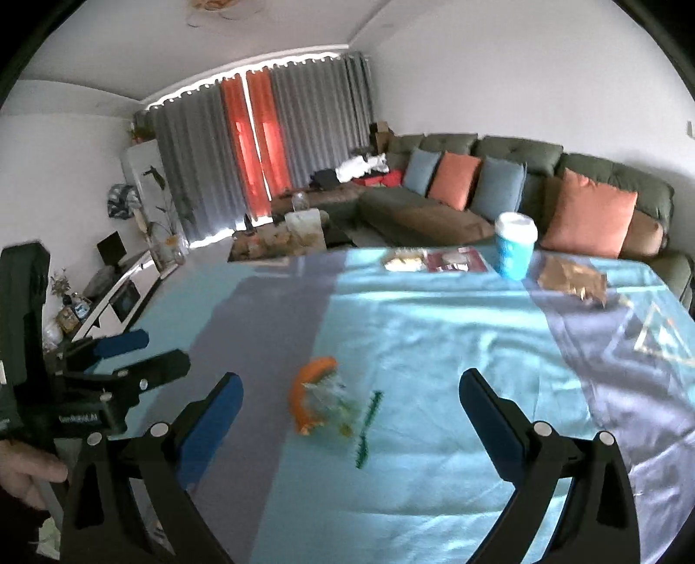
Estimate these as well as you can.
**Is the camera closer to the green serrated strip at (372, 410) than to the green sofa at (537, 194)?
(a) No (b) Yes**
b

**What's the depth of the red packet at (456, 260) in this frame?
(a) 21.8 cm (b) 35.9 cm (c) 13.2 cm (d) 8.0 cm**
b

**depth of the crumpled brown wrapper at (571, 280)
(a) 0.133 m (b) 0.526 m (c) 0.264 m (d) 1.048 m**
c

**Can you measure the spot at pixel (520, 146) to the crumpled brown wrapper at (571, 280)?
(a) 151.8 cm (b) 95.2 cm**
a

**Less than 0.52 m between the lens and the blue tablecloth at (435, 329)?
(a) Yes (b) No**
a

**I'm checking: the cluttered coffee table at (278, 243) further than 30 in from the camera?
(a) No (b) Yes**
b

